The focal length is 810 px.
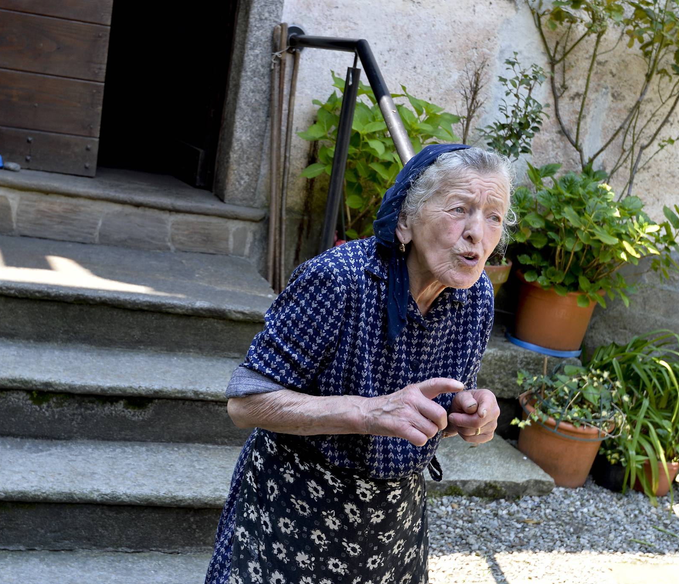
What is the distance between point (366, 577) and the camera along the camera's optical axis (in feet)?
4.86

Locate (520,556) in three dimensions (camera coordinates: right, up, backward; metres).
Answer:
(0.66, -0.96, -2.94)

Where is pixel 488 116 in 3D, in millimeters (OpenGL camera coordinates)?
(726, 858, -3955)

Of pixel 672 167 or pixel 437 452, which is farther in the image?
pixel 672 167

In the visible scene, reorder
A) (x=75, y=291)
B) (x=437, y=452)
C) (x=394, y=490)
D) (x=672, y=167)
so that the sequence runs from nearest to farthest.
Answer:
1. (x=394, y=490)
2. (x=75, y=291)
3. (x=437, y=452)
4. (x=672, y=167)

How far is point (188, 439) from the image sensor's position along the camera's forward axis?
8.94 ft

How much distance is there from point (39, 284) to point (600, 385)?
7.76 ft

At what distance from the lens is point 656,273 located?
419 cm

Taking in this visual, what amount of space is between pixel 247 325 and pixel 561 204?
1.55 metres

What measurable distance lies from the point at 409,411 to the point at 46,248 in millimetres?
2496

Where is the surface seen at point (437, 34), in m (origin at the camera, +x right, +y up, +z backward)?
(0.46, 1.21, -3.81)

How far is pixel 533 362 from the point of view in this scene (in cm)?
372

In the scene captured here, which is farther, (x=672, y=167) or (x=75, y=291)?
(x=672, y=167)

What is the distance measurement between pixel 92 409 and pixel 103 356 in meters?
0.25

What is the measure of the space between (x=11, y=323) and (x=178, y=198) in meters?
1.15

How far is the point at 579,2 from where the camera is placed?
3.76 metres

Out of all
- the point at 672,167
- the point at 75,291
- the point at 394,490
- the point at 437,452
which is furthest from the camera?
the point at 672,167

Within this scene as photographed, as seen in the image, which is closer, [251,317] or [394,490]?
[394,490]

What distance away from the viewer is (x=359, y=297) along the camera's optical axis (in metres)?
1.36

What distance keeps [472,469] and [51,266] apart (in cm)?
182

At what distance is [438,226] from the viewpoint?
4.63ft

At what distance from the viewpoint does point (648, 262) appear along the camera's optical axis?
4.14m

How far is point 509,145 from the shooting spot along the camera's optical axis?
12.4 ft
